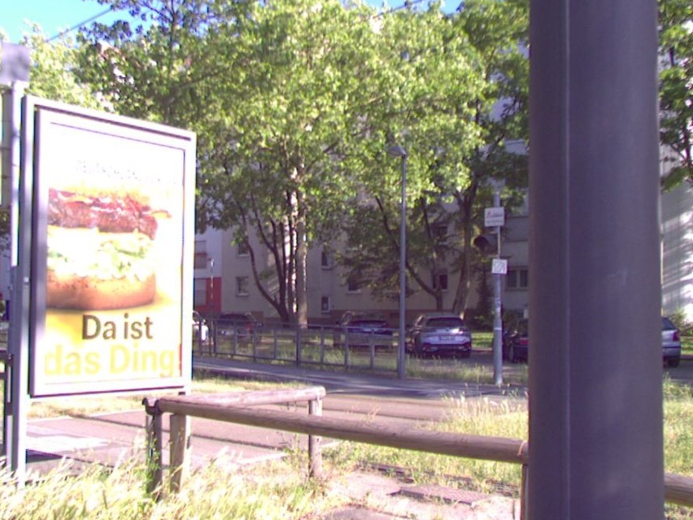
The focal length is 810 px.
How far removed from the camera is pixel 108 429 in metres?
9.31

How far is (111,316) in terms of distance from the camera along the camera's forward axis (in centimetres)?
563

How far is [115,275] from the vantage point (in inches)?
224

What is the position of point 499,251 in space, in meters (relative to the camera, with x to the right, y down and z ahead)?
(8.40, -0.39, 45.47)

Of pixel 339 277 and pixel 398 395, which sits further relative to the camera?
pixel 339 277

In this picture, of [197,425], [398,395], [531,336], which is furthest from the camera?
[531,336]

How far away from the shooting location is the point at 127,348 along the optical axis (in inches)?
226

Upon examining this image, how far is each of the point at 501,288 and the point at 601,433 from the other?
1540 inches

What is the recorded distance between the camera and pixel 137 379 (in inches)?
226

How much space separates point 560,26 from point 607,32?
0.11 metres

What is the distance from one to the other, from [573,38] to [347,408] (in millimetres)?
10189

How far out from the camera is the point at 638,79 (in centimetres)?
198

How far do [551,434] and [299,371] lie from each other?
9748mm

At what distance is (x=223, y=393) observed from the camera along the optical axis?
16.8 ft

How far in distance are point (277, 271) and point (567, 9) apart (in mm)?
42518

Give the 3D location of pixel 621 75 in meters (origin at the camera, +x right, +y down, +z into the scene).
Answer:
(0.66, -0.43, 2.02)

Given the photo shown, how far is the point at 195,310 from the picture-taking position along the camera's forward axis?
626cm

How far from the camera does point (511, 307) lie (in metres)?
46.9

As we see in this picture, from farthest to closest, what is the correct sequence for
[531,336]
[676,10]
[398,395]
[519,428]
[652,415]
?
[531,336], [398,395], [652,415], [519,428], [676,10]

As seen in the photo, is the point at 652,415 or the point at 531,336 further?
the point at 531,336

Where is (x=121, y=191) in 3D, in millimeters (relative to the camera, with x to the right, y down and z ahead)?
(-1622, -475, 5777)

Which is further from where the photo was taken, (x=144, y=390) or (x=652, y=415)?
(x=652, y=415)

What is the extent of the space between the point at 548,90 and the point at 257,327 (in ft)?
56.5
